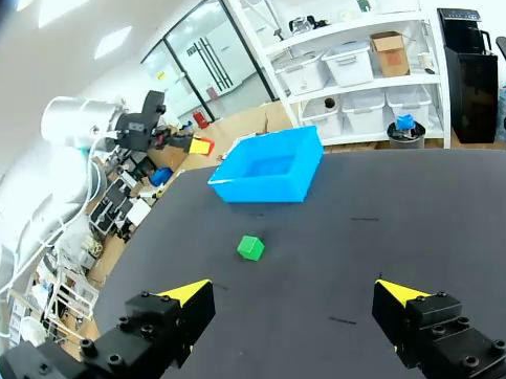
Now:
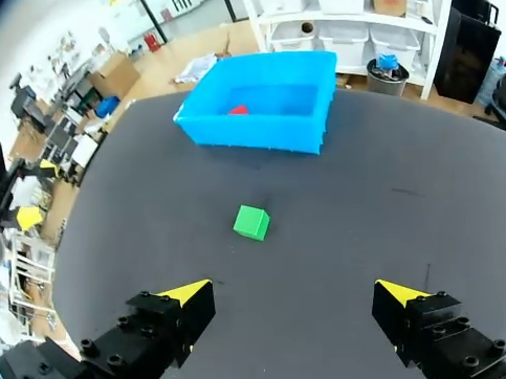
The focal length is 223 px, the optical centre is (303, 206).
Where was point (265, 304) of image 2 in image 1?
[253, 302]
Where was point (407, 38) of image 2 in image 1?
[420, 94]
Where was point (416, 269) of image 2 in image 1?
[370, 275]
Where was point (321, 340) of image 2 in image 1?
[287, 330]
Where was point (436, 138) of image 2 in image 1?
[401, 173]
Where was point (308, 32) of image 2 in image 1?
[331, 108]
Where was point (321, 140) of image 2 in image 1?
[306, 191]
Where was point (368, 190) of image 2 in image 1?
[336, 220]
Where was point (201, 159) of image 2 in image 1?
[229, 211]
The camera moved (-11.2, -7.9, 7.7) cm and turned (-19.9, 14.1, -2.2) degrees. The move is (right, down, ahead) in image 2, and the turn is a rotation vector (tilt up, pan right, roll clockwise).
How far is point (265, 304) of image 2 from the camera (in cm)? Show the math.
Match in image 1: (253, 302)
Lens distortion: too large to triangulate
Depth by eye ~ 22.9 cm
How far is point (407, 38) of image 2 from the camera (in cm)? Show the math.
Match in image 1: (420, 94)
Lens distortion: too large to triangulate
Depth by eye ~ 100.4 cm
